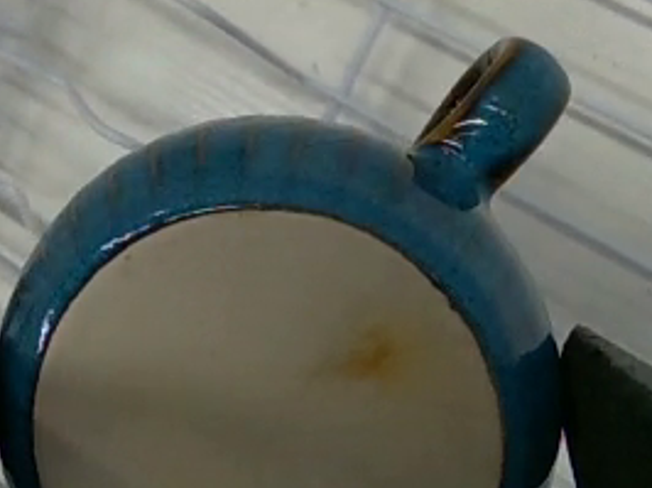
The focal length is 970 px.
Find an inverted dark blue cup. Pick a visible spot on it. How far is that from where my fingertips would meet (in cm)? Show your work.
Where the fingertips would meet: at (275, 335), depth ~ 14.9 cm
Inverted dark blue cup: at (265, 462), depth ~ 12.2 cm
Ahead = object depth - fingertip depth = 12.2 - 14.9 = -2.7 cm
Right of the fingertips ~ -0.1 cm
Down from the fingertips ~ 1.3 cm
Straight-line distance = sqrt(ahead**2 + right**2 + down**2) = sqrt((-2.7)**2 + (-0.1)**2 + 1.3**2) = 3.0 cm
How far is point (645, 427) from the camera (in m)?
0.11
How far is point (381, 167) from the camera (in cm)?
12.7
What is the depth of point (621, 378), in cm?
12.0
